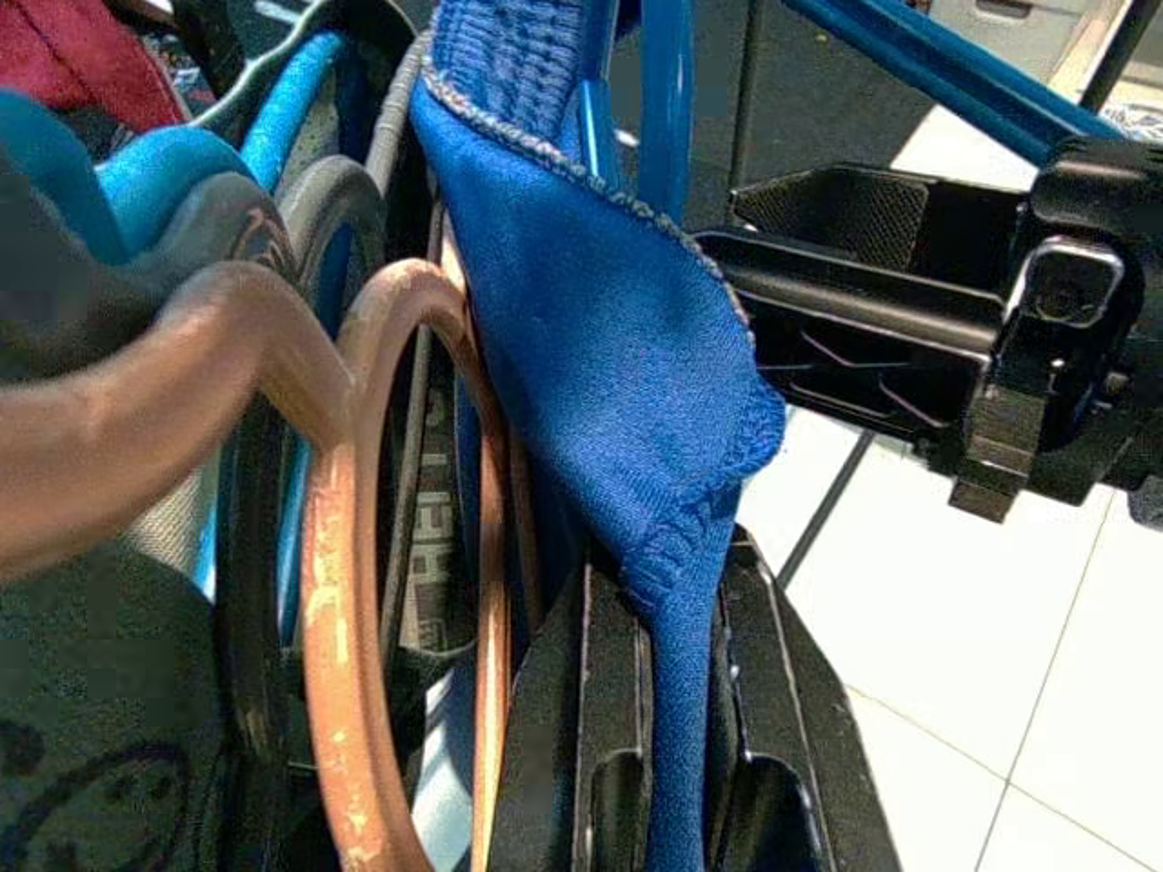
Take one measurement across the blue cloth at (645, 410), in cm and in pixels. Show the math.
Physical span ≈ 2.9 cm
Opposite edges: (529, 448), (759, 374)
Apparent span = √((759 - 529)² + (448 - 374)²) = 242 px
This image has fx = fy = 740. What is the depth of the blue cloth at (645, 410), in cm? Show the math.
Depth = focal length · physical span / apparent span = 740 · 2.9 / 242 = 8.9 cm
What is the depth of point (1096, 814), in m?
0.762
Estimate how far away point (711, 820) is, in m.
0.070
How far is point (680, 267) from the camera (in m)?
0.085
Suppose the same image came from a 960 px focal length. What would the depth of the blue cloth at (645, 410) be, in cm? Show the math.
Depth = focal length · physical span / apparent span = 960 · 2.9 / 242 = 11.5 cm
